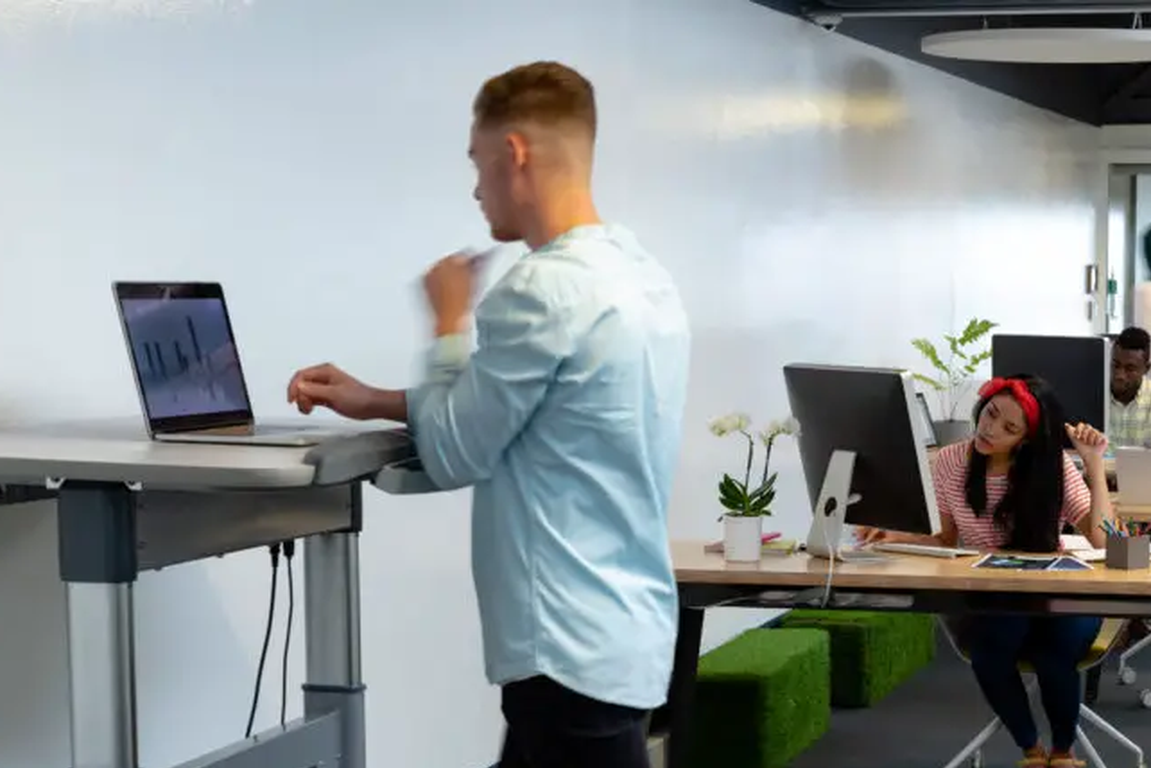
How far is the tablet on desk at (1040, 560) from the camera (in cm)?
612.5
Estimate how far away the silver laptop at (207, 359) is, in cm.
347.5
